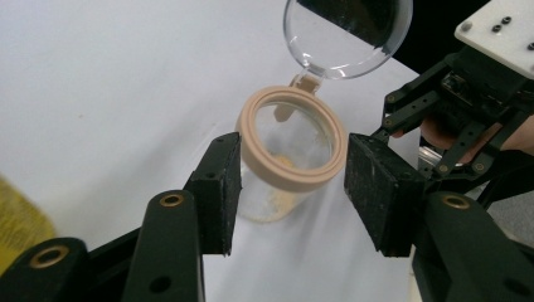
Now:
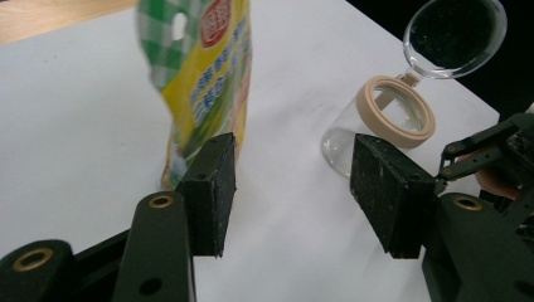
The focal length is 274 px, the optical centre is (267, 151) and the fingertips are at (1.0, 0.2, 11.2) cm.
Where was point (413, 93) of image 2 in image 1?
[315, 103]
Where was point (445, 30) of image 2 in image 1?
[337, 13]
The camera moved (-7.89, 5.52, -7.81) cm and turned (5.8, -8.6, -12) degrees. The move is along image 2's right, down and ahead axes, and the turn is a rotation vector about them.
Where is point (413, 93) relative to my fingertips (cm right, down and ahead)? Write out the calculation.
In image 1: (315, 103)
Lens distortion: small
Corrected for the turn = (315, 103) rotated by (-5.8, 8.6, 12) degrees = (364, 145)
Parallax in y = 145 - 93 = 52 px
Pixels from centre = 145 - 151 = -6 px
Depth = (focal length * move down - pixels from centre * move ahead) / parallax = (274 * 5.52 - (-6) * (-7.81)) / 52 = (1512.48 - 46.86) / 52 = 1465.62 / 52 = 28.2 cm
Right of the camera = (x - centre x) * depth / focal length = (413 - 267) * 28.2 / 274 = 15.0 cm
Down from the camera = (y - centre y) * depth / focal length = (93 - 151) * 28.2 / 274 = -6.0 cm
Offset = (right, down, depth) - fingertips = (15.0, -6.0, 28.2) - (1.0, 0.2, 11.2) = (14.0, -6.2, 17.0) cm
If I closed now, would that point be between the fingertips? no
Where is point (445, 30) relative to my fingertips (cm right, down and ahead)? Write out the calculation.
In image 1: (337, 13)
Lens distortion: small
Corrected for the turn = (337, 13) rotated by (-5.8, 8.6, 12) degrees = (404, 61)
Parallax in x = 404 - 445 = -41 px
Pixels from centre = 404 - 267 = 137 px
Depth = (focal length * move right - pixels from centre * move ahead) / parallax = (274 * (-7.89) - 137 * (-7.81)) / (-41) = (-2161.86 - (-1069.97)) / (-41) = -1091.89 / (-41) = 26.6 cm
Right of the camera ≈ 17.5 cm
Down from the camera ≈ -11.8 cm
Offset = (right, down, depth) - fingertips = (17.5, -11.8, 26.6) - (1.0, 0.2, 11.2) = (16.5, -12.0, 15.4) cm
If I closed now, would that point be between the fingertips? no
